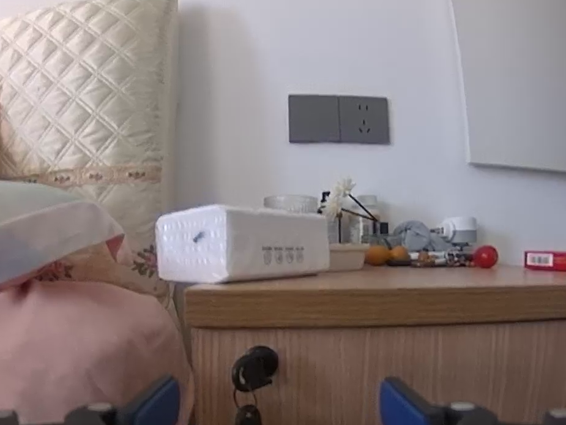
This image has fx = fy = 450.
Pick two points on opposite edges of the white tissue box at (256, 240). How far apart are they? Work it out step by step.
Real size ≈ 15.5 cm
Endpoints: (156, 249), (327, 234)
Apparent size = sqrt((327 - 156)^2 + (249 - 234)^2) = 172 px
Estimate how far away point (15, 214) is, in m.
0.340
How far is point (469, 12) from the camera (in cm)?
68.4
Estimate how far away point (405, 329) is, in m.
0.294
